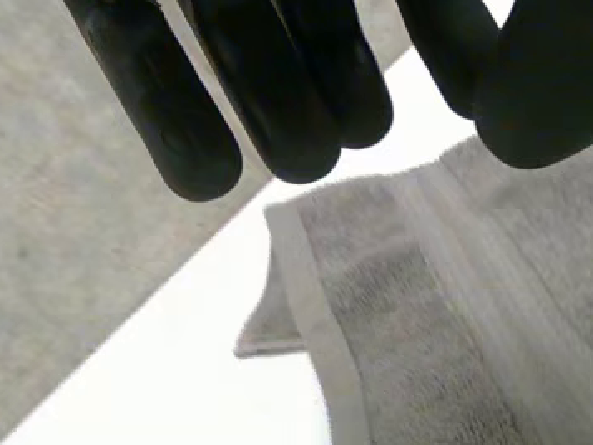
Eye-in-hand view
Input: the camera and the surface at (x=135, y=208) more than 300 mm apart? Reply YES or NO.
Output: YES
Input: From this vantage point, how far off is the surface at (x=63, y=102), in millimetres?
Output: approx. 562 mm
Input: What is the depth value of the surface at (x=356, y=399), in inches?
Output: approx. 10.7 in
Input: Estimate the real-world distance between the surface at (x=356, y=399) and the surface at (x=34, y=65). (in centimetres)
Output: approx. 41.7 cm
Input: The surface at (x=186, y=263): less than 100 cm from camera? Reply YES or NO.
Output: YES
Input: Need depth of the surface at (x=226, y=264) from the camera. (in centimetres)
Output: approx. 53.1 cm
